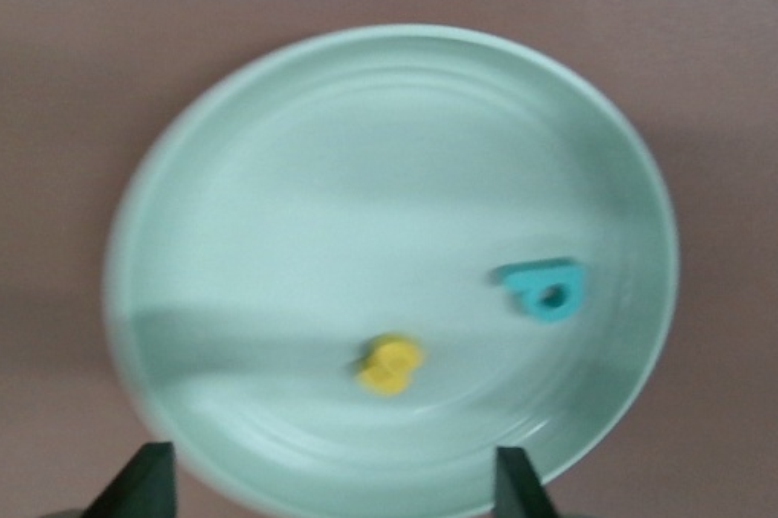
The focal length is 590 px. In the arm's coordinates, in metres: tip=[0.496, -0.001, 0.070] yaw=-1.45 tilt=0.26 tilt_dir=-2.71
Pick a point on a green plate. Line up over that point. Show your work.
Green plate: at (346, 196)
Going straight down, the gripper lands at: (333, 338)
Gap right in the image ≈ 0.006 m
Gap up in the image ≈ 0.057 m
Image right, in the arm's axes = (cos(yaw), sin(yaw)) = (cos(-1.45), sin(-1.45)) = (0.121, -0.993)
Image up, in the arm's axes = (-sin(yaw), cos(yaw)) = (0.993, 0.121)
Move = gap right × image right + gap up × image up = 0.006 × (0.121, -0.993) + 0.057 × (0.993, 0.121) = (0.057, 0.001) m
Target = tip + move = (0.496, -0.001) + (0.057, 0.001) = (0.553, 0.000) m
Distance to move = √(0.057² + 0.001²) = 0.057 m
Lined up already (within 0.02 m)? 0.057 ≥ 0.02, so no
